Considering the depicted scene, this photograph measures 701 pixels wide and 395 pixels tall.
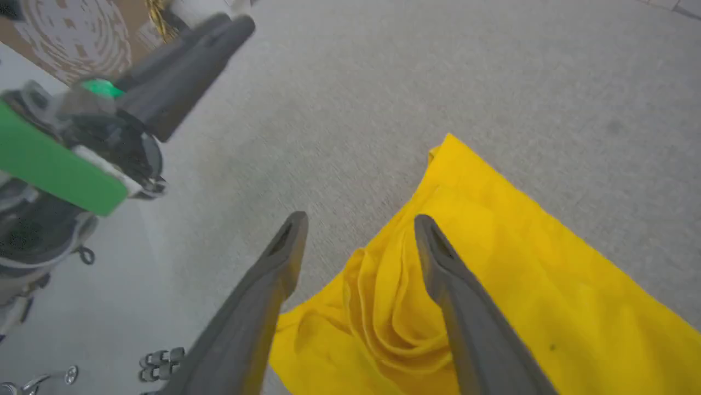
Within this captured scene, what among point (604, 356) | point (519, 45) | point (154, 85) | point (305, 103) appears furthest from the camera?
point (305, 103)

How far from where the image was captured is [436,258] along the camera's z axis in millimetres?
84

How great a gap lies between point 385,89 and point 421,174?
93 mm

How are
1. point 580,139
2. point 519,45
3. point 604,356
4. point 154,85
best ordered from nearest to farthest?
point 604,356 < point 154,85 < point 580,139 < point 519,45

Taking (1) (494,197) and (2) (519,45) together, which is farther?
(2) (519,45)

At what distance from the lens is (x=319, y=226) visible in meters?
0.197

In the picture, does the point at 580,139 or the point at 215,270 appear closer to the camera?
the point at 580,139

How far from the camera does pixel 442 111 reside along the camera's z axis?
0.662ft

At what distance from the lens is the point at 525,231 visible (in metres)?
0.142

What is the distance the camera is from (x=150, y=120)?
0.132m

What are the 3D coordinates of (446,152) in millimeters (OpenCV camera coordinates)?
(60, -27, 169)

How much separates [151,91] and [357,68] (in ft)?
0.586

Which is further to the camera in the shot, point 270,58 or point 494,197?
point 270,58

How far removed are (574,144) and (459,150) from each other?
0.223 feet

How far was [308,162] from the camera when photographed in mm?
228

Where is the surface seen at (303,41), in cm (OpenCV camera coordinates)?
(-5.5, -18.1, 31.5)

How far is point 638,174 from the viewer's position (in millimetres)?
142

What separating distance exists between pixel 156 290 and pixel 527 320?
0.284m

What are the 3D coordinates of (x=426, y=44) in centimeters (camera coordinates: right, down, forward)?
(6.9, -13.8, 24.3)

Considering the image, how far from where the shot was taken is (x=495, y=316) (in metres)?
0.066

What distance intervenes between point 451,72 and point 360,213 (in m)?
0.138

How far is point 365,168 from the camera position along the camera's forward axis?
20.3cm

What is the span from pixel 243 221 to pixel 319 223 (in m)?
0.076
